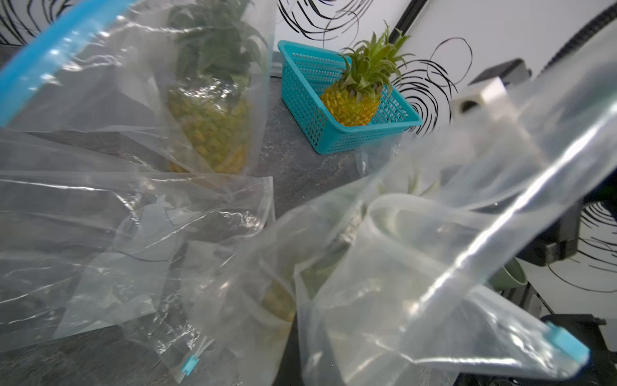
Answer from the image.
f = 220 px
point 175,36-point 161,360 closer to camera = point 175,36
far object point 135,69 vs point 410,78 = point 410,78
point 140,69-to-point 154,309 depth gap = 9.1 cm
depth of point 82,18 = 10.8 cm
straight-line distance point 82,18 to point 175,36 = 4.4 cm
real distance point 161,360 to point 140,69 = 24.4 cm
